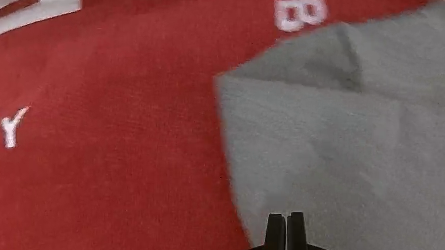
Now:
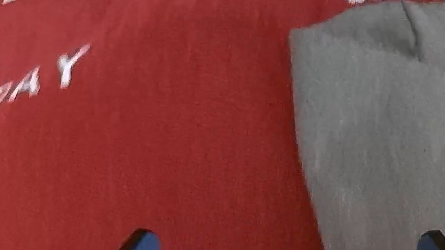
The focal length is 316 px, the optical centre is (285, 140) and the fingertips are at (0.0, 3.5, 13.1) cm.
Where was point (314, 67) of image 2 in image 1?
[242, 114]
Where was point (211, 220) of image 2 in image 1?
out of view
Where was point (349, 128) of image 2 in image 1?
[286, 173]
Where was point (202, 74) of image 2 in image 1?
[137, 126]
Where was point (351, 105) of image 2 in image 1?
[286, 149]
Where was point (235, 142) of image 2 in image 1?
[175, 199]
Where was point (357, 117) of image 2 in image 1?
[294, 161]
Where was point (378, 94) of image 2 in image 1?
[314, 133]
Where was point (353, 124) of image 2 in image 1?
[290, 168]
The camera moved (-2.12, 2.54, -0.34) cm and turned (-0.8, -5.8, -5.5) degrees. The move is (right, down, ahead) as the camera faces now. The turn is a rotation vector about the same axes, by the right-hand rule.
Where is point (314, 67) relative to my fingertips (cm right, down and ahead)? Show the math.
In image 1: (242, 114)
Lens distortion: small
Without the rotation = (242, 114) rotated by (0.8, 5.8, 5.5) degrees = (277, 107)
Parallax in y = 107 − 67 = 40 px
Pixels from centre = 107 − 140 = -33 px
Depth = (focal length × move down − pixels from centre × move ahead) ÷ parallax = (316 × 2.54 − (-33) × (-0.34)) ÷ 40 = (802.64 − 11.22) ÷ 40 = 791.42 ÷ 40 = 19.8 cm
Right of the camera = (x − centre x) × depth ÷ focal length = (314 − 285) × 19.8 ÷ 316 = 1.8 cm
Down from the camera = (y − centre y) × depth ÷ focal length = (67 − 140) × 19.8 ÷ 316 = -4.6 cm
Offset = (right, down, depth) − fingertips = (1.8, -4.6, 19.8) − (0.0, 3.5, 13.1) = (1.8, -8.1, 6.7) cm
Is that point where the fingertips would close? no
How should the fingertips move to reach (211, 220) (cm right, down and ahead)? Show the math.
In image 1: out of view, so can't triangulate
Depth by eye ≈ 18.2 cm
Right of the camera ≈ -4.5 cm
Down from the camera ≈ 4.8 cm
Offset = (right, down, depth) − fingertips = (-4.5, 4.8, 18.2) − (0.0, 3.5, 13.1) = (-4.5, 1.3, 5.1) cm
Is that point where the fingertips would close? no
